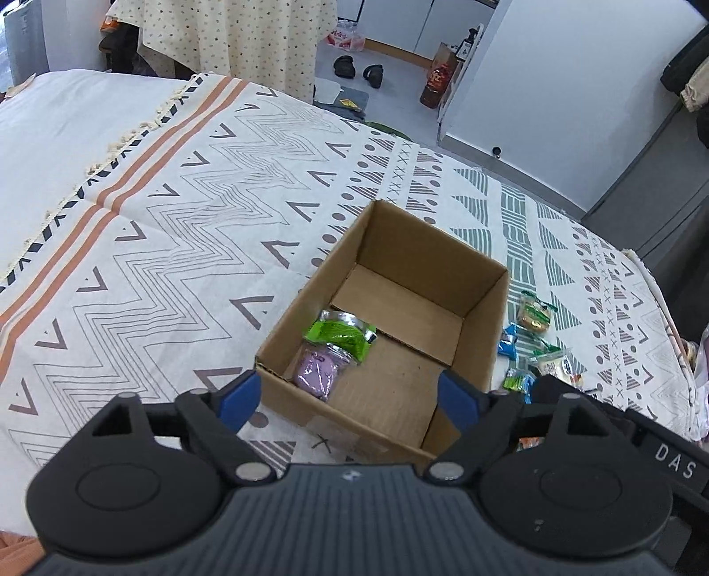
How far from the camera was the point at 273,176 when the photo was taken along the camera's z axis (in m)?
0.443

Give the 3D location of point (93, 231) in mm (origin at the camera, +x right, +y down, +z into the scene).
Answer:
(-333, -84, 326)

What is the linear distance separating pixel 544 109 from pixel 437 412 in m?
1.489

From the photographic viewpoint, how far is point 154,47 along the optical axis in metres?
0.477

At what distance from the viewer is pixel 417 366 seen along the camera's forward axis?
32.7 centimetres

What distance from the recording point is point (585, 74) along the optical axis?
0.889 meters

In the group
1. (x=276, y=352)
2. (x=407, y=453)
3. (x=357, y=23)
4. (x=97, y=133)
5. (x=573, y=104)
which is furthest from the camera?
(x=357, y=23)

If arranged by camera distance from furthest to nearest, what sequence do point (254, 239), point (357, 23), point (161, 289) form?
point (357, 23) → point (254, 239) → point (161, 289)

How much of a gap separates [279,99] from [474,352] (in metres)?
0.575

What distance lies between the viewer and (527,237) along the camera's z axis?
0.506 m

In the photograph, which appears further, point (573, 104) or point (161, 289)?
point (573, 104)

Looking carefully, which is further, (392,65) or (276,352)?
(392,65)

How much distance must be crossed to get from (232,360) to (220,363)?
0.040 feet

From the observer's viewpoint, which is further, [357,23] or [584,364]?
[357,23]

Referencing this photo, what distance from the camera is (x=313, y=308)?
0.936ft

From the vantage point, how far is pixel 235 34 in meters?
0.526

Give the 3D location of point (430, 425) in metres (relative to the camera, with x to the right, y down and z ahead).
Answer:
(0.077, 0.124, 0.290)

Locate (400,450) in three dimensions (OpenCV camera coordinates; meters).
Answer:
(0.032, 0.099, 0.193)

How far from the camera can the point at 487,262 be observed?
0.986 ft

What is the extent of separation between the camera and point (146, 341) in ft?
0.905

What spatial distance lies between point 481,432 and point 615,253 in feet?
2.505

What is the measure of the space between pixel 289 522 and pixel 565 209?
191.1 centimetres

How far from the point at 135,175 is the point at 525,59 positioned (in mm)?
1448
